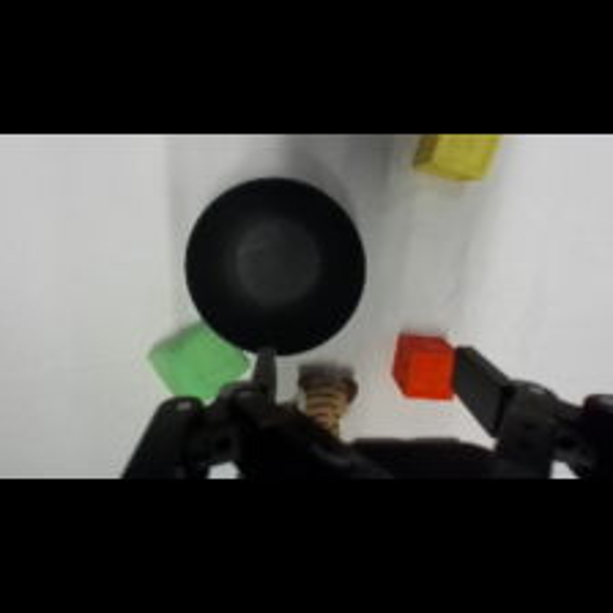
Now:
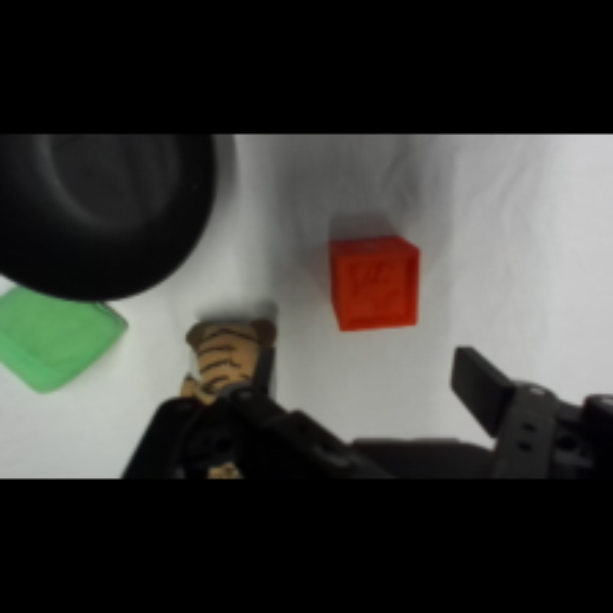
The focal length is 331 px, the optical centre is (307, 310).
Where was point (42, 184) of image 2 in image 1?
[231, 270]
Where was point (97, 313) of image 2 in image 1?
[236, 353]
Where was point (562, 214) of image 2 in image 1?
[547, 344]
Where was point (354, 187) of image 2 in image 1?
[423, 305]
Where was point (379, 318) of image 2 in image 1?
[429, 393]
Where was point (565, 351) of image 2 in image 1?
hidden
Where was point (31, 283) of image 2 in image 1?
[225, 336]
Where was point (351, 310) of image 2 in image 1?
[414, 385]
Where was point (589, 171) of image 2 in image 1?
[566, 322]
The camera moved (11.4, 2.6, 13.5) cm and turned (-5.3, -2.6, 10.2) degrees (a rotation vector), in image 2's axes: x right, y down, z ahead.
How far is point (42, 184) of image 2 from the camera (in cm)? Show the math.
In image 1: (231, 270)
Lens distortion: small
Corrected for the turn = (231, 270) rotated by (5.3, 2.6, -10.2) degrees = (237, 252)
Disparity in x = 237 − 42 = 195 px
Pixels from centre = 237 − 307 = -70 px
Depth = (focal length × move right − pixels from centre × move ahead) / disparity = (331 × 11.4 − (-70) × 13.5) / 195 = (3773.4 − (-945)) / 195 = 4718.4 / 195 = 24.2 cm
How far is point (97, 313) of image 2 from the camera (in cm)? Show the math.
In image 1: (236, 353)
Lens distortion: small
Corrected for the turn = (236, 353) rotated by (5.3, 2.6, -10.2) degrees = (258, 332)
Disparity in x = 258 − 97 = 161 px
Pixels from centre = 258 − 307 = -49 px
Depth = (focal length × move right − pixels from centre × move ahead) / disparity = (331 × 11.4 − (-49) × 13.5) / 161 = (3773.4 − (-661.5)) / 161 = 4434.9 / 161 = 27.5 cm
